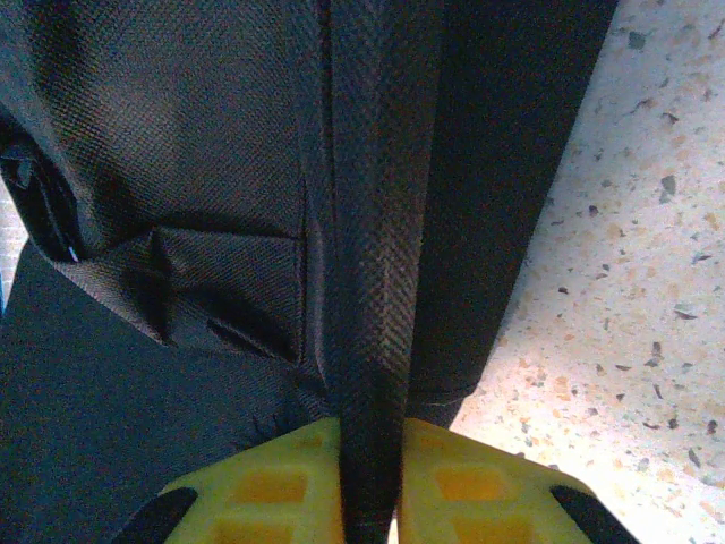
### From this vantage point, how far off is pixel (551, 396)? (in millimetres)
108 millimetres.

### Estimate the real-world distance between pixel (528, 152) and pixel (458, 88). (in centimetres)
2.2 centimetres.

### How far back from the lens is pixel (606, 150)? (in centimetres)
9.7 centimetres.

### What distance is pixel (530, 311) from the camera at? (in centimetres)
11.0 centimetres.

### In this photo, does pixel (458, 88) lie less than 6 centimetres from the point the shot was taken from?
No.

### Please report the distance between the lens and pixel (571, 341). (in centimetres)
10.4 centimetres.

